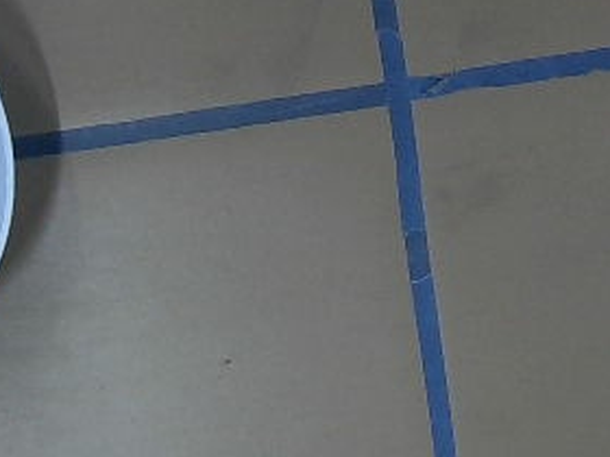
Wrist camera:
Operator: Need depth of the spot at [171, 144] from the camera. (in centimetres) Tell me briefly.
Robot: Measured from the camera, the spot at [171, 144] is 45.4 cm away.
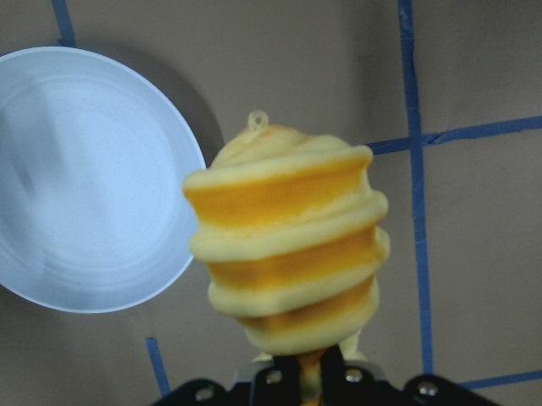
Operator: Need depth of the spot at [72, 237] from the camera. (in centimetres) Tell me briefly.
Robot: Measured from the camera, the spot at [72, 237] is 32.3 cm away.
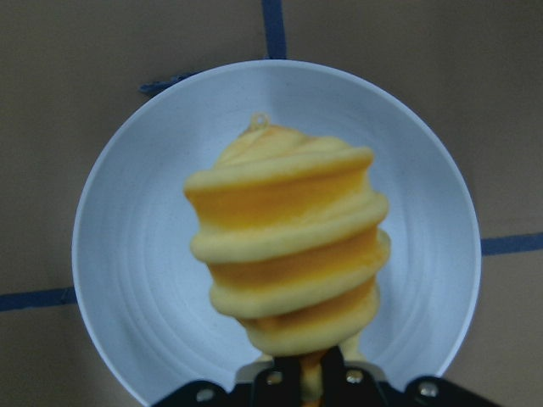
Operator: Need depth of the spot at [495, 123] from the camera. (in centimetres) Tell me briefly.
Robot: Measured from the camera, the spot at [495, 123] is 20.7 cm away.
